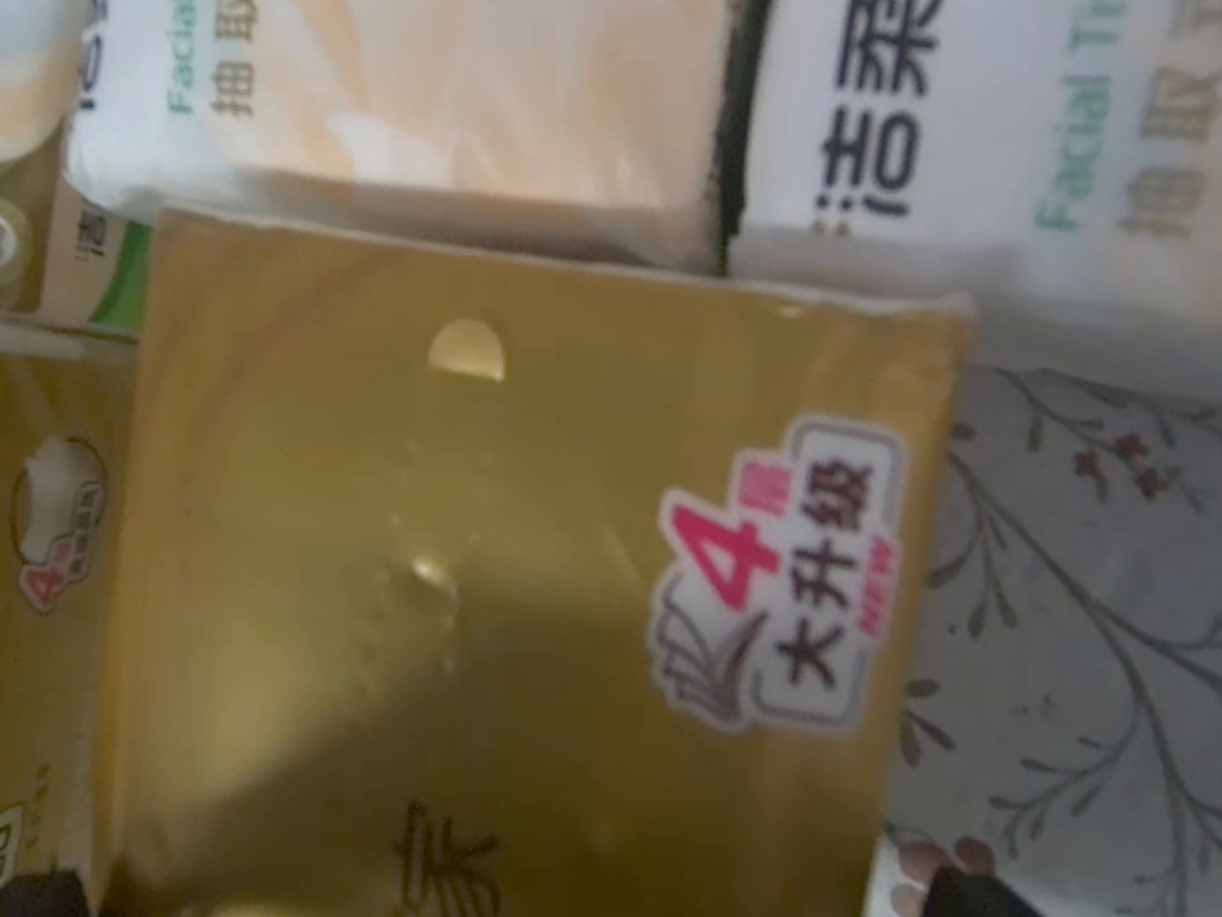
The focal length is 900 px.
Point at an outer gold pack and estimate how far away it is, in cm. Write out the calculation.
Position in the image: (615, 868)
Endpoints: (103, 719), (878, 816)
Size in the image = √((878 - 103)² + (816 - 719)²) = 781 px
True size ≈ 7.0 cm
Depth = focal length · true size / size in the image = 900 · 7.0 / 781 = 8.1 cm
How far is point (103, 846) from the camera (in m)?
0.088
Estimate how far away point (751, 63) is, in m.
0.098
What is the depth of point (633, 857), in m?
0.074
